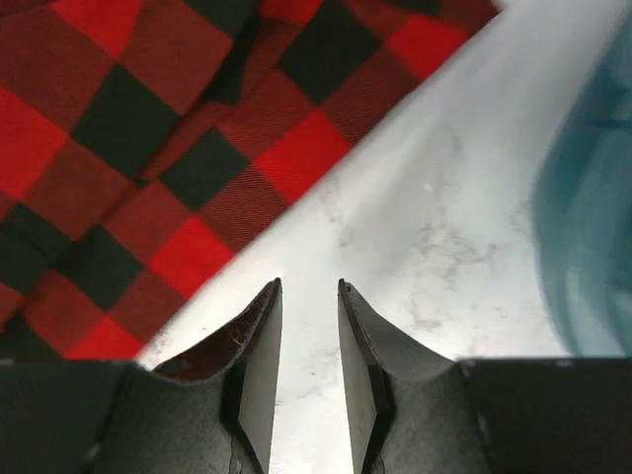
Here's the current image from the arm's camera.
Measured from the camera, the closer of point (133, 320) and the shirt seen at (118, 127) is the shirt seen at (118, 127).
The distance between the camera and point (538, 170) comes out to 192 mm.
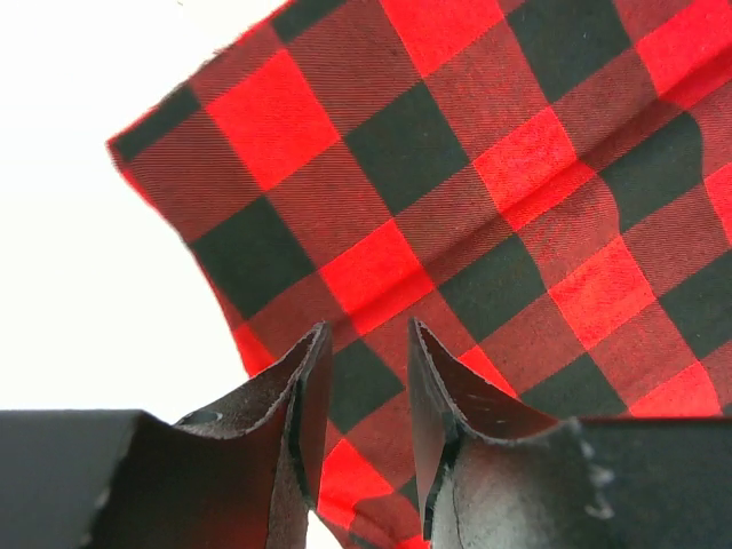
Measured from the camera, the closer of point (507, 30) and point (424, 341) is point (424, 341).
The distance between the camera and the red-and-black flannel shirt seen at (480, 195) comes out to 188 mm.
